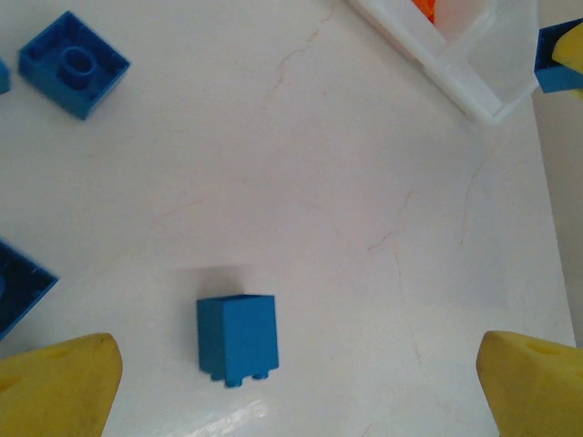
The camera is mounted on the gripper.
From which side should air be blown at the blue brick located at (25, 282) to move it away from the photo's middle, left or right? right
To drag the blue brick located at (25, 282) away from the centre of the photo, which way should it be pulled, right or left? left
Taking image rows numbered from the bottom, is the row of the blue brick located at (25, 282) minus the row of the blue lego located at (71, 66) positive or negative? negative
